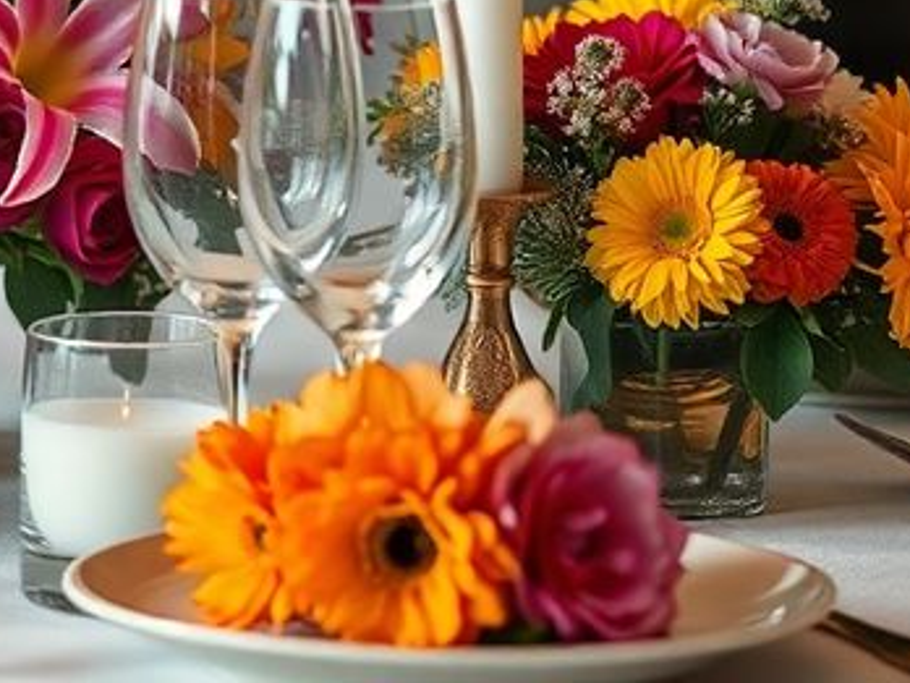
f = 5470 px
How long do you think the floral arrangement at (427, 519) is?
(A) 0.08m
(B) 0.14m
(B)
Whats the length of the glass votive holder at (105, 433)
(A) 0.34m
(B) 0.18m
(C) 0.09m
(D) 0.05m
(C)
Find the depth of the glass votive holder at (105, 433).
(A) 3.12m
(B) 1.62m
(B)
